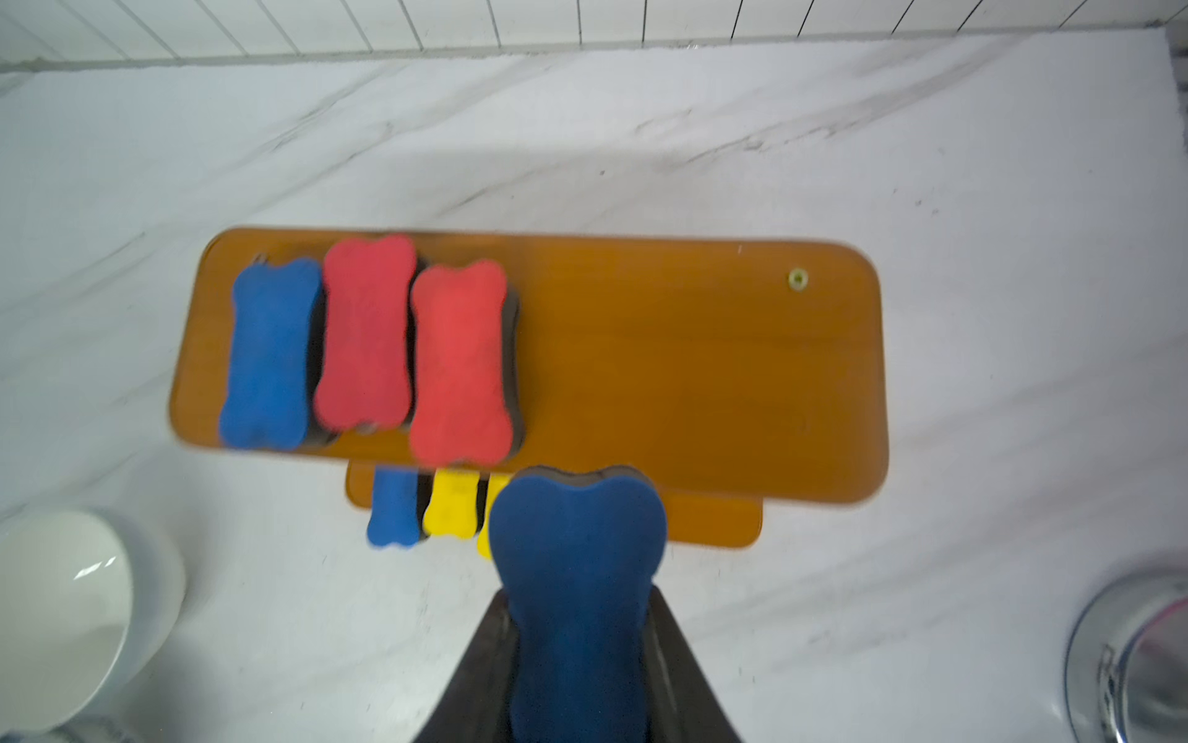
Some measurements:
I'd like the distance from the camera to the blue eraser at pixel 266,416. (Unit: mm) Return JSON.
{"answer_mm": 156}
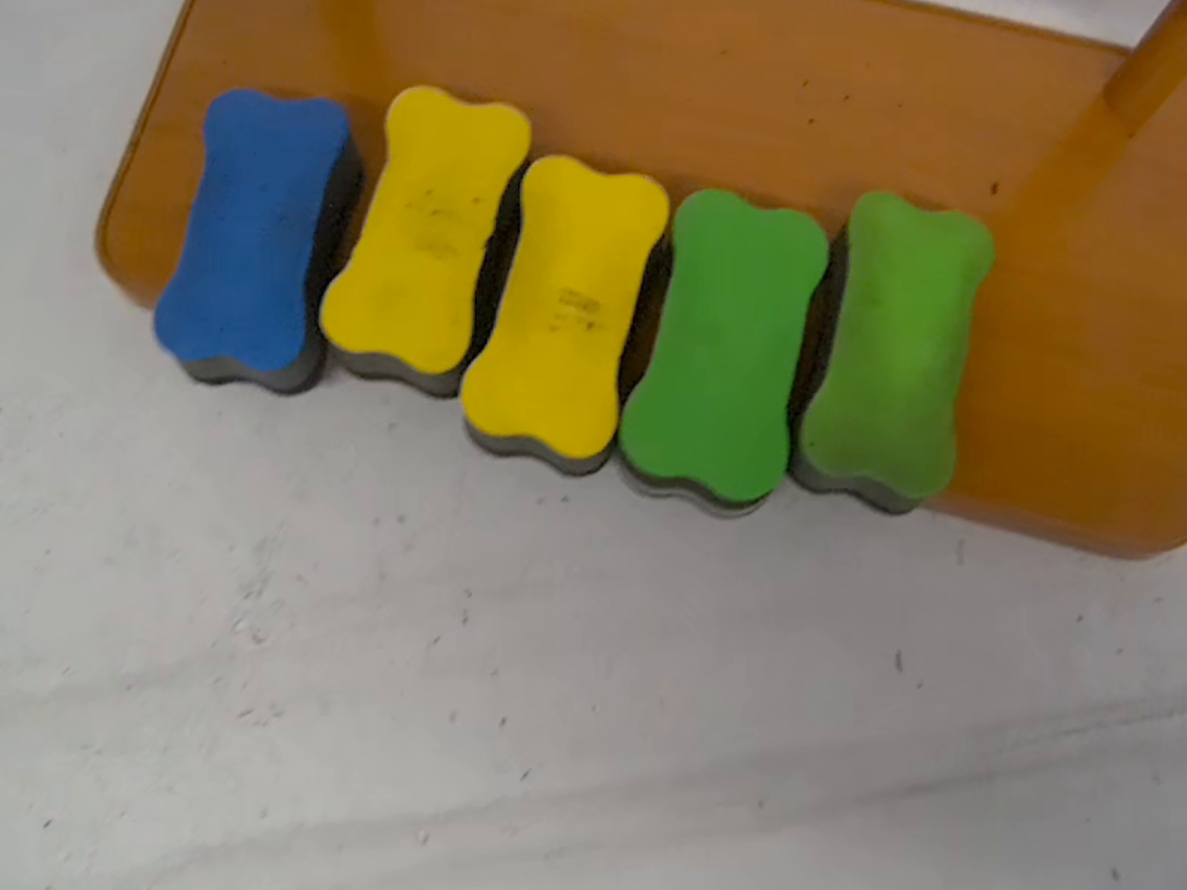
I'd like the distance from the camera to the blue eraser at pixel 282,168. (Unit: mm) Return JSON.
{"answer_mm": 252}
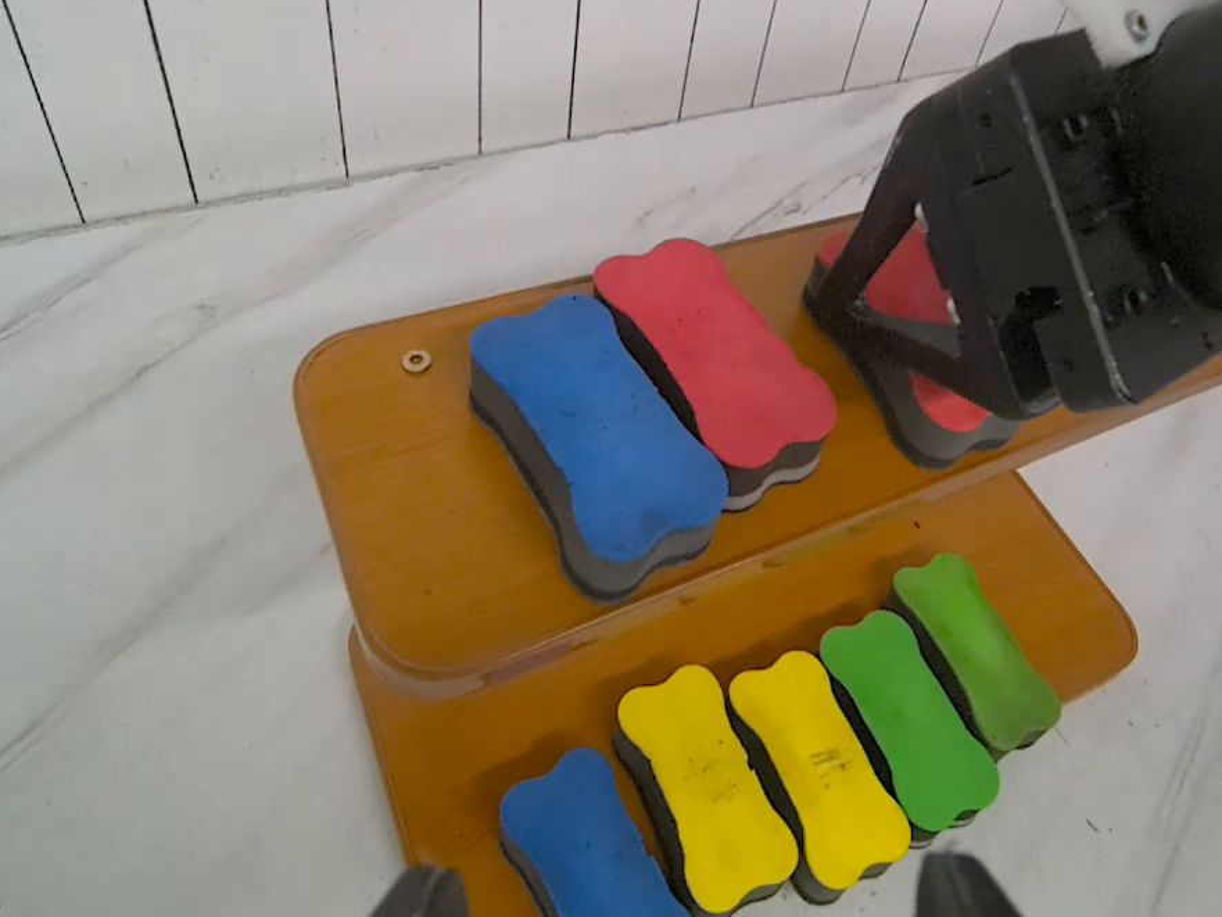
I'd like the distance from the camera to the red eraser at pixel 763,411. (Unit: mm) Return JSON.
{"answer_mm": 225}
